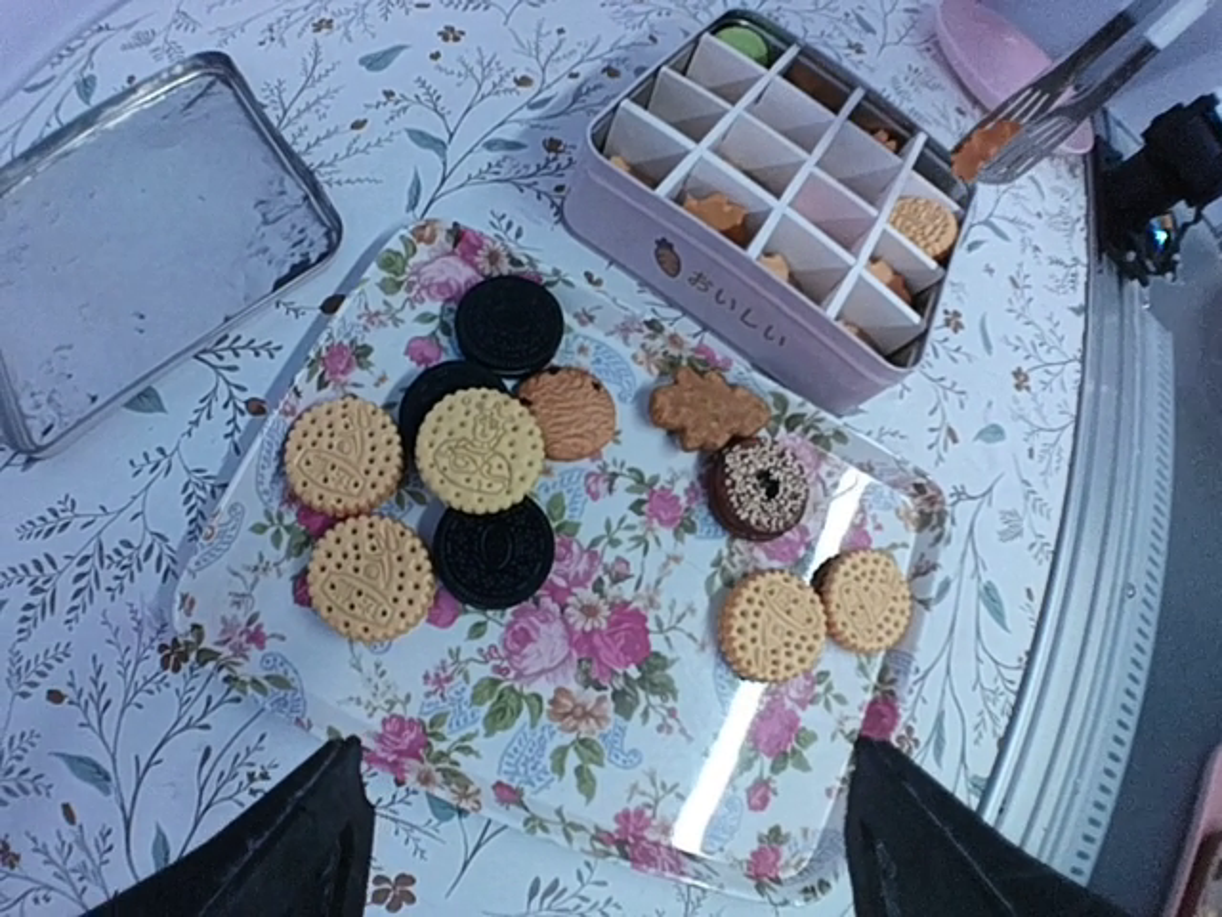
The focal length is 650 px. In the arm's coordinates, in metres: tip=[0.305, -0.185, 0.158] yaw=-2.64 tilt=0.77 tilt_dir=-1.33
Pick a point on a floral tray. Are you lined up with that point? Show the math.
Floral tray: pixel (583, 715)
Spot straight below the gripper: (513, 699)
Error right in the image ≈ 0.028 m
Error up in the image ≈ -0.006 m
Image right, in the arm's axes = (cos(yaw), sin(yaw)) = (cos(-2.64), sin(-2.64)) = (-0.877, -0.481)
Image up, in the arm's axes = (-sin(yaw), cos(yaw)) = (0.481, -0.877)
Move = error right × image right + error up × image up = 0.028 × (-0.877, -0.481) + (-0.006) × (0.481, -0.877) = (-0.027, -0.008) m
Target = tip + move = (0.305, -0.185) + (-0.027, -0.008) = (0.278, -0.193) m
Distance to move = √((-0.027)² + (-0.008)²) = 0.028 m
Lined up (within 0.02 m)? 0.028 ≥ 0.02, so no
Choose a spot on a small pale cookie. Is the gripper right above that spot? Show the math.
Small pale cookie: pixel (340, 449)
Spot straight below the gripper: (513, 699)
Error right in the image ≈ -0.071 m
Error up in the image ≈ 0.091 m
Image right, in the arm's axes = (cos(yaw), sin(yaw)) = (cos(-2.64), sin(-2.64)) = (-0.877, -0.481)
Image up, in the arm's axes = (-sin(yaw), cos(yaw)) = (0.481, -0.877)
Move = error right × image right + error up × image up = -0.071 × (-0.877, -0.481) + 0.091 × (0.481, -0.877) = (0.106, -0.046) m
Target = tip + move = (0.305, -0.185) + (0.106, -0.046) = (0.411, -0.231) m
Distance to move = √(0.106² + (-0.046)²) = 0.116 m
Lined up (within 0.02 m)? 0.116 ≥ 0.02, so no
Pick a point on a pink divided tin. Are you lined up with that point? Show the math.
Pink divided tin: pixel (783, 134)
Spot straight below the gripper: (513, 699)
Error right in the image ≈ 0.128 m
Error up in the image ≈ 0.279 m
Image right, in the arm's axes = (cos(yaw), sin(yaw)) = (cos(-2.64), sin(-2.64)) = (-0.877, -0.481)
Image up, in the arm's axes = (-sin(yaw), cos(yaw)) = (0.481, -0.877)
Move = error right × image right + error up × image up = 0.128 × (-0.877, -0.481) + 0.279 × (0.481, -0.877) = (0.022, -0.306) m
Target = tip + move = (0.305, -0.185) + (0.022, -0.306) = (0.327, -0.491) m
Distance to move = √(0.022² + (-0.306)²) = 0.307 m
Lined up (within 0.02 m)? 0.307 ≥ 0.02, so no
